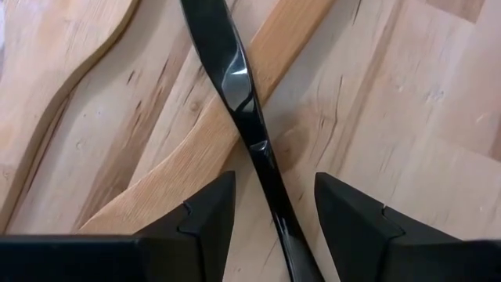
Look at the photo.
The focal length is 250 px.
Prompt: If y counts upward from the bottom of the image, does max(y of the pale wooden handle located at (192,165), y of the wooden utensil located at (61,32)) equal the y of the pale wooden handle located at (192,165)?
Response: No.

Prompt: Would a gripper moving from the wooden utensil located at (61,32) to the long black utensil located at (214,34) need to go rightward in the frame?
Response: Yes.

Prompt: On which side should I place a label so it stays clear of the wooden utensil located at (61,32), left or right?
Response: Right.

Prompt: Scanning the photo from top to bottom, do you reach the long black utensil located at (214,34) after the pale wooden handle located at (192,165)?
Response: No.

